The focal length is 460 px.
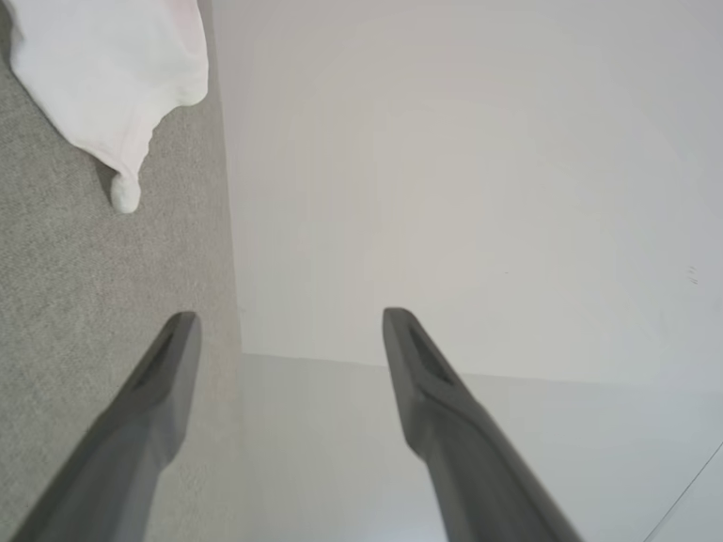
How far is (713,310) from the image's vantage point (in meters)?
0.716

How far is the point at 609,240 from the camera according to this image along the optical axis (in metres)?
0.664

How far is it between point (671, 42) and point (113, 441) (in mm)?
644

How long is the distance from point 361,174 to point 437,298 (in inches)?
9.24

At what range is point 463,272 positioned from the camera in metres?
0.709

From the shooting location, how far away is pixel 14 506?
14.5 centimetres

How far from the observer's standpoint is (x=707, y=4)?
0.492 meters

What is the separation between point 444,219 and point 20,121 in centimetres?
57.6

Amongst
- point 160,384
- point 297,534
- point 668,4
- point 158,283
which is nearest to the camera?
point 160,384

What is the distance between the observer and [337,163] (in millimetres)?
622

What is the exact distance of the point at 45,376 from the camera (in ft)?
0.506

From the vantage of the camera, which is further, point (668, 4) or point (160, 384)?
point (668, 4)

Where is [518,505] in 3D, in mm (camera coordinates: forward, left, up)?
(63, -20, -30)

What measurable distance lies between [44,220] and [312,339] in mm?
663

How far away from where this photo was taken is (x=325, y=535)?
127.4cm

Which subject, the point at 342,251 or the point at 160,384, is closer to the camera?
the point at 160,384

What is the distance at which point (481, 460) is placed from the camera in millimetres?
70

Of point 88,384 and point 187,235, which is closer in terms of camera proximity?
point 88,384

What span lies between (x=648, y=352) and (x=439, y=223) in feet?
1.285

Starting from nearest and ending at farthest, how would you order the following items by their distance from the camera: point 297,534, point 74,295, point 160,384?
point 160,384 < point 74,295 < point 297,534

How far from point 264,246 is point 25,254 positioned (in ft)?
1.860

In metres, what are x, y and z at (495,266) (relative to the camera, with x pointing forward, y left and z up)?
(0.699, -0.190, 0.007)

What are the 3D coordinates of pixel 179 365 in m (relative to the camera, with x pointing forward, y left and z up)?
(0.084, 0.034, -0.018)
